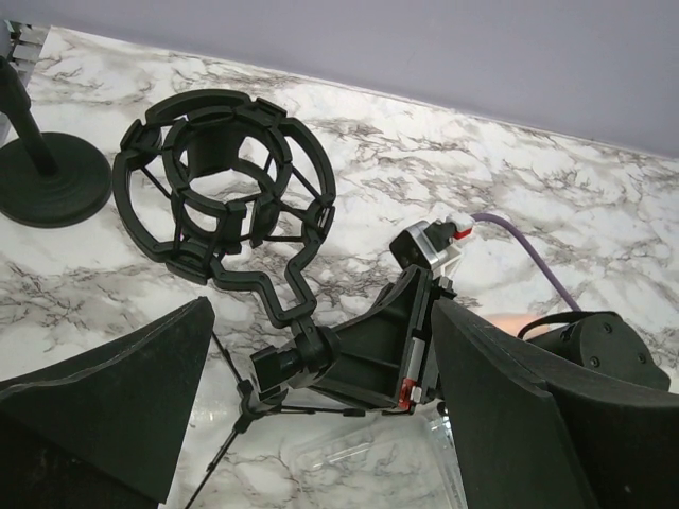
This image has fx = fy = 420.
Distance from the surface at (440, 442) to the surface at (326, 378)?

23.6 cm

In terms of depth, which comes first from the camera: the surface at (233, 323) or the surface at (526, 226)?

the surface at (233, 323)

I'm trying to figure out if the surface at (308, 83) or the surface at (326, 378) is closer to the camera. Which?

the surface at (326, 378)

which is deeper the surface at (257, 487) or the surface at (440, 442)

the surface at (440, 442)

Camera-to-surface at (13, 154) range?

41.0 cm

